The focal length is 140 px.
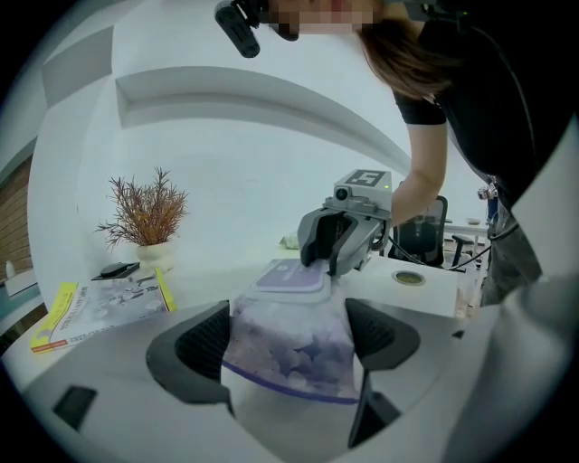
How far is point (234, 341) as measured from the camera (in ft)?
0.258

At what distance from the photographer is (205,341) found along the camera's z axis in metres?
0.060

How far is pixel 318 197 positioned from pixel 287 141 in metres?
0.349

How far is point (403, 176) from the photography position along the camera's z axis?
1.388m

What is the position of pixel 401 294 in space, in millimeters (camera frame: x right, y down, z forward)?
(173, 97, 164)

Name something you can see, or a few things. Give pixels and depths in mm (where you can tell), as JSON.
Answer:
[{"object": "pack", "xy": [289, 348], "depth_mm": 65}, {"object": "lid", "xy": [291, 279]}, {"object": "white pot", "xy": [155, 255]}]

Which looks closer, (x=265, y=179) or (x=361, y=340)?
(x=361, y=340)

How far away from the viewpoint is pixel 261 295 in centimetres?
10.2

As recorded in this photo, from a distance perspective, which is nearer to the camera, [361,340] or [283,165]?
[361,340]

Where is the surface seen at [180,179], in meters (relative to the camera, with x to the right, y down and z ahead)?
(-0.427, -0.206, 0.436)

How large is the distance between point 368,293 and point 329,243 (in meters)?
0.101

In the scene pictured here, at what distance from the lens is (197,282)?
0.259m

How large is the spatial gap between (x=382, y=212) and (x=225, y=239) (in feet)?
1.802

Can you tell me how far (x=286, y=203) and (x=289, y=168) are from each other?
18.4cm

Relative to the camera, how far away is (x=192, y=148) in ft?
1.443

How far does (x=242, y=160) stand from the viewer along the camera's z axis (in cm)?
54.4

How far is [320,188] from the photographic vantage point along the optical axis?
0.757 metres

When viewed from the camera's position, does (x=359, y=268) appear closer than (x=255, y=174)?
Yes
